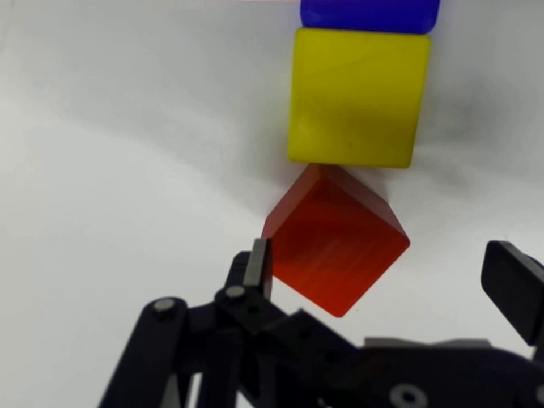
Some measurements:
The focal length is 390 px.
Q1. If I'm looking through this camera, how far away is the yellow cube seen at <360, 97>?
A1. The yellow cube seen at <360, 97> sits about 14.4 centimeters away.

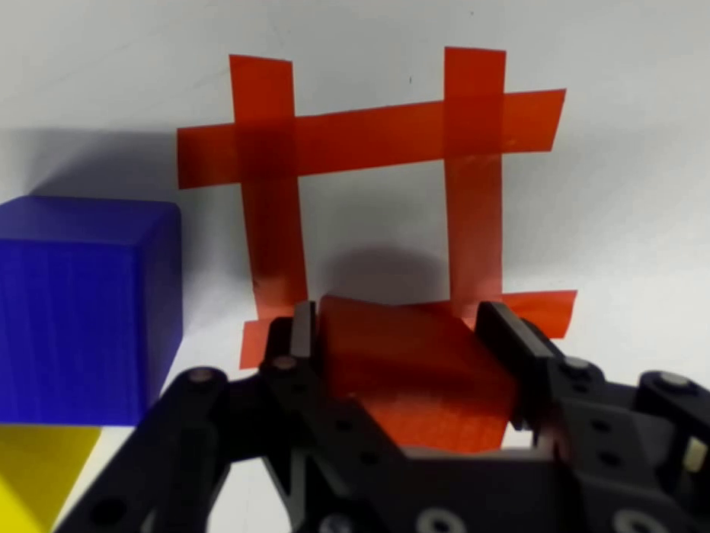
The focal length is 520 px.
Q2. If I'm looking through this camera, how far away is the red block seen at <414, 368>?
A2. The red block seen at <414, 368> sits about 13.7 centimeters away.

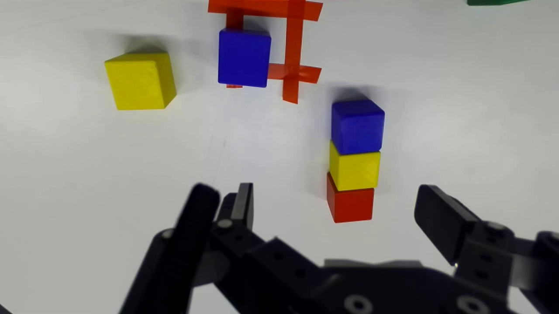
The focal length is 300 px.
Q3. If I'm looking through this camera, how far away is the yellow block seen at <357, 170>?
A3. The yellow block seen at <357, 170> sits about 35.8 centimeters away.

